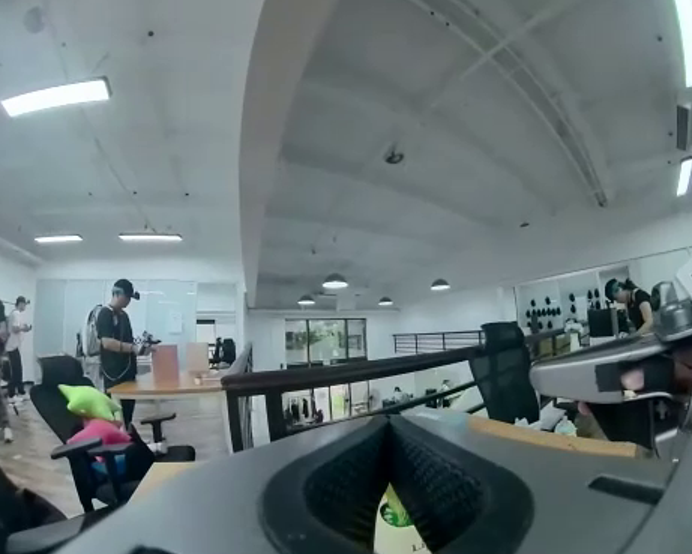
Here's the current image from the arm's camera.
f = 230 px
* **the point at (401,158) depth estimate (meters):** 2.17
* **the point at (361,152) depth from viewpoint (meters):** 3.00
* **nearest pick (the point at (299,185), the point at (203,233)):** point at (299,185)
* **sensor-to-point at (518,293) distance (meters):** 5.17
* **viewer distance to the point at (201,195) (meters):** 3.73
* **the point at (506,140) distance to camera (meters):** 2.41
